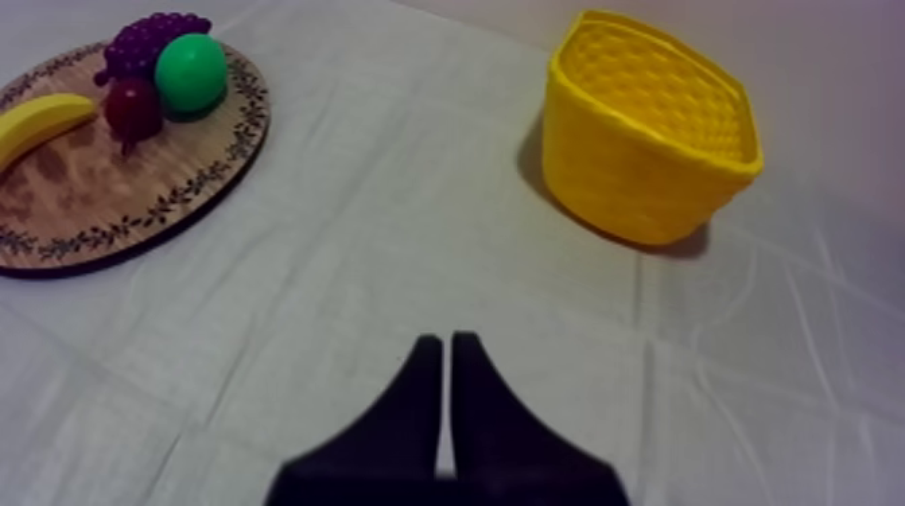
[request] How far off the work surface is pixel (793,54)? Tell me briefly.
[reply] Its height is 13.1cm.
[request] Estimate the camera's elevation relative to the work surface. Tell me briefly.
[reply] It's 26.0cm up.
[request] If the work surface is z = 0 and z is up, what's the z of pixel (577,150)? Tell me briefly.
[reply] Its height is 6.2cm.
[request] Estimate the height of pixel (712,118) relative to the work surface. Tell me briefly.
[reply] Its height is 6.4cm.
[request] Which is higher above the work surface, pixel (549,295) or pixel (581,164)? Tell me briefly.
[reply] Pixel (581,164) is higher.
